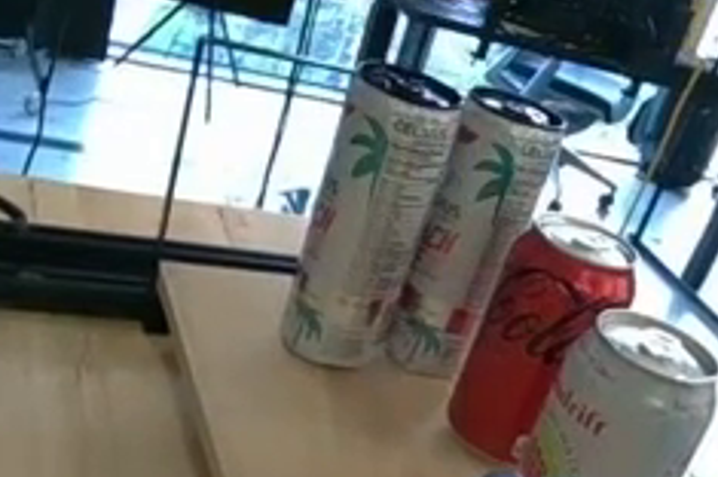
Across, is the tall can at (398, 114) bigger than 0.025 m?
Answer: yes
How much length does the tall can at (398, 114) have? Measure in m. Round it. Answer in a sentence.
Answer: It comes to about 0.16 m.
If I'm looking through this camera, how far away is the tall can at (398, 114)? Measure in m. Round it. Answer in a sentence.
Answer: It's 0.47 m away.
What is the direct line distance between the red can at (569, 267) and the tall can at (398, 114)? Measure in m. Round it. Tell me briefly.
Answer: approx 0.11 m
